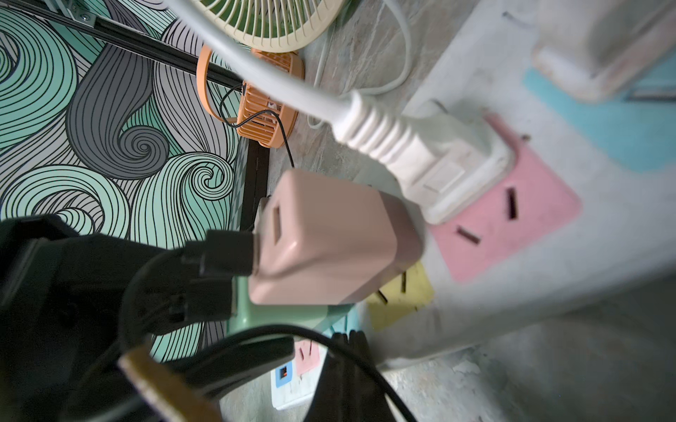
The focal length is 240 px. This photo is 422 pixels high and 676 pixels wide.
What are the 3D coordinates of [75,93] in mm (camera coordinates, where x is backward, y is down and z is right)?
(-494, -224, -559)

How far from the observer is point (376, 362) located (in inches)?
4.41

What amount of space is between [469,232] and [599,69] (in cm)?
4.5

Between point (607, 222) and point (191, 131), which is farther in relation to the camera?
point (191, 131)

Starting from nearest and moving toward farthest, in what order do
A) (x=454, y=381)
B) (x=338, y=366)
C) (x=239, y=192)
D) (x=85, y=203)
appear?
1. (x=338, y=366)
2. (x=454, y=381)
3. (x=239, y=192)
4. (x=85, y=203)

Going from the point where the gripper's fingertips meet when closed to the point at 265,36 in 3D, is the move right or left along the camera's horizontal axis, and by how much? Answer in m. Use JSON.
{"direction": "left", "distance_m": 0.079}

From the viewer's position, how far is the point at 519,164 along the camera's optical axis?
62 millimetres

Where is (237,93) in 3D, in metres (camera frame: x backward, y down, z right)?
(-0.674, -0.306, -0.303)

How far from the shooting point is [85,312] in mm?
94

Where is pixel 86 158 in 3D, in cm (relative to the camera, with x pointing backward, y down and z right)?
(-49.2, -9.7, -53.6)

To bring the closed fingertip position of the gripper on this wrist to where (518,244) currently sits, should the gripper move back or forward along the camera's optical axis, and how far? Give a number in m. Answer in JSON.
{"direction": "back", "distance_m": 0.032}

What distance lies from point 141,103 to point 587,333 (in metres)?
0.775

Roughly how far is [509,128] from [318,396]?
84 millimetres

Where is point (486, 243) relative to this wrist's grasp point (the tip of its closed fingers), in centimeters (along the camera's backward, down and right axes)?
(2.4, -4.1, 4.2)

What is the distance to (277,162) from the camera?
1.303 ft

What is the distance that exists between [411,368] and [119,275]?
0.143m

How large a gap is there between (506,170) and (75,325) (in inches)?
6.09

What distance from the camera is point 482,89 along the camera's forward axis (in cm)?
7.3

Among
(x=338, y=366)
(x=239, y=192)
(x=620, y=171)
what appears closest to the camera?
(x=620, y=171)

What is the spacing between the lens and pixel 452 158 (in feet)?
0.197

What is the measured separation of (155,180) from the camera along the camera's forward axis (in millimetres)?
552

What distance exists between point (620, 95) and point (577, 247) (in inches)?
1.20

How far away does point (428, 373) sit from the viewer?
11.3cm

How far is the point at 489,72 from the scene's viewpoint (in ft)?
0.236

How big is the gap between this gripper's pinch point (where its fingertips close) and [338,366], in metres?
0.022

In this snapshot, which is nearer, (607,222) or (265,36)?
(607,222)

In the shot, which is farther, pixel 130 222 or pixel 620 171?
pixel 130 222
